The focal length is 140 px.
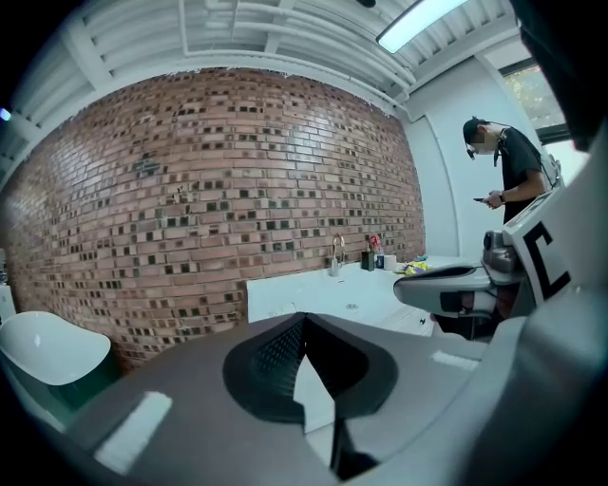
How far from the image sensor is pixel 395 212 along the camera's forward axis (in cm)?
117.2

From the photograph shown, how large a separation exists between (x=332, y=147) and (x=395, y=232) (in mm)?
895

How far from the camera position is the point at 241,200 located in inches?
28.19

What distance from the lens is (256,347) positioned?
2.18 inches

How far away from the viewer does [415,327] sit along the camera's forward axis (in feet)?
1.79

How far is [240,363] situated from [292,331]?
4.4 cm

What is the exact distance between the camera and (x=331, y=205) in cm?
91.4

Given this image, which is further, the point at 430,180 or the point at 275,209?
the point at 430,180

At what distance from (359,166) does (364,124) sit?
535 millimetres

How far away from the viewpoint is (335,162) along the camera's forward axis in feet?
3.07

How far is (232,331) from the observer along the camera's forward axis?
7.1 centimetres

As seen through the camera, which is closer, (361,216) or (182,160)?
(182,160)

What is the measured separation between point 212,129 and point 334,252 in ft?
3.47

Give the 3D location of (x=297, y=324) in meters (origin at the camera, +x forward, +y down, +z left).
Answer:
(0.093, 0.058, 0.004)

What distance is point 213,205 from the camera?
66.3 centimetres

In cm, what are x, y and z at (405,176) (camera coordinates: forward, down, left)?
(126.7, -71.4, -108.8)

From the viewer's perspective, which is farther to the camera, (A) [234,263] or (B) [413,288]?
(A) [234,263]

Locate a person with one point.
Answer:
(508, 166)
